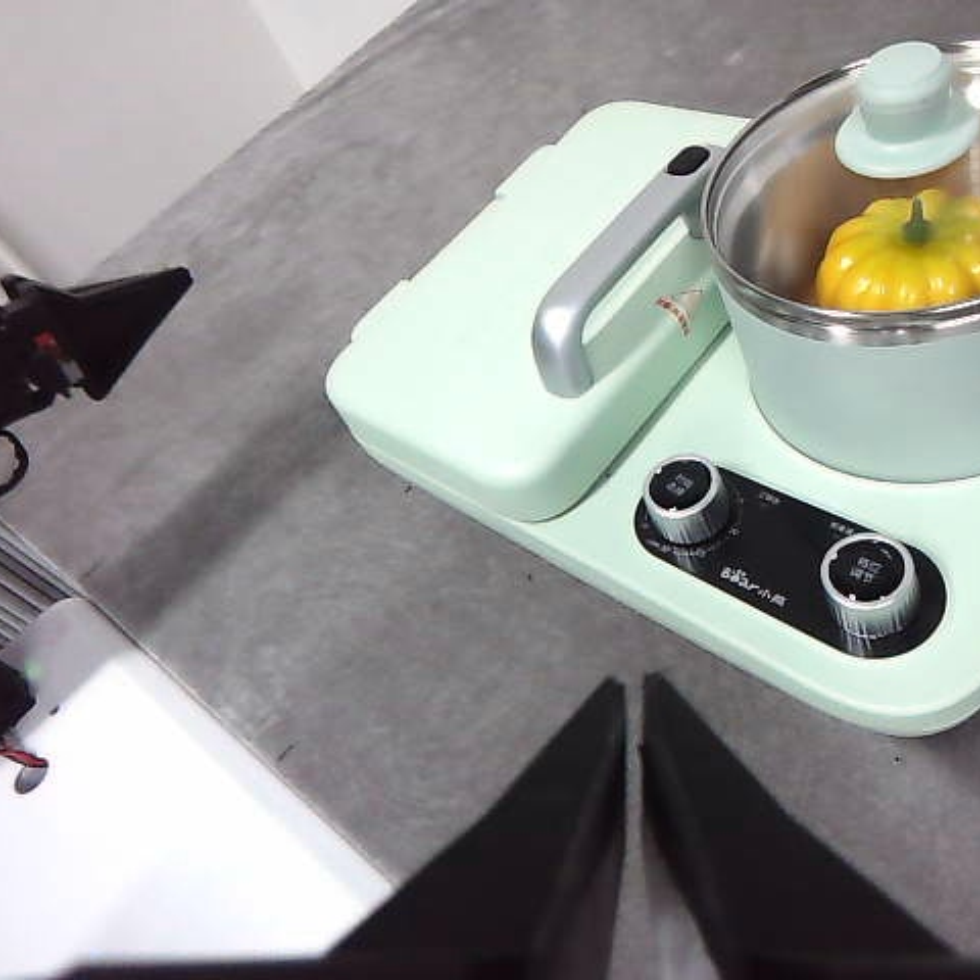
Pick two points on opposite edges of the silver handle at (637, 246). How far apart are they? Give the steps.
Actual size ≈ 13.1 cm
Edges: (541, 377), (711, 147)
Size in the image = √((711 - 541)² + (377 - 147)²) = 286 px
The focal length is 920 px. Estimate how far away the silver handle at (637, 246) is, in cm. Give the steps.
Distance = focal length · actual size / size in the image = 920 · 13.1 / 286 = 42.1 cm
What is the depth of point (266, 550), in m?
0.538
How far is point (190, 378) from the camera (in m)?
0.668
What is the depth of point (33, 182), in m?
1.316
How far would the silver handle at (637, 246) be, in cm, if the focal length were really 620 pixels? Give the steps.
Distance = focal length · actual size / size in the image = 620 · 13.1 / 286 = 28.4 cm
